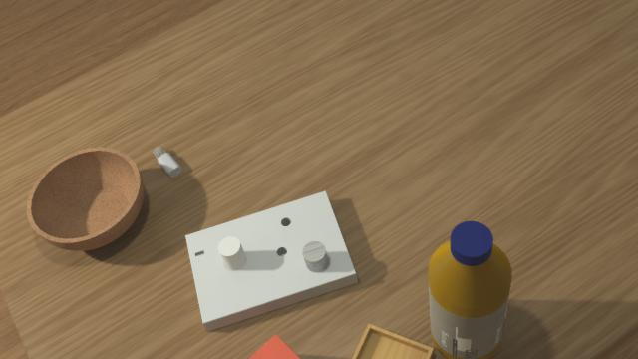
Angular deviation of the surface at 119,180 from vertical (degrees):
46°
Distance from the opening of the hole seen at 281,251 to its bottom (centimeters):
1.3 cm
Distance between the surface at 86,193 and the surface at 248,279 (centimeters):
22.9 cm
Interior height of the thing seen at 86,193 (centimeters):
4.1 cm
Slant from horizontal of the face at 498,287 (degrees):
60°
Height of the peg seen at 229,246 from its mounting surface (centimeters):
2.8 cm
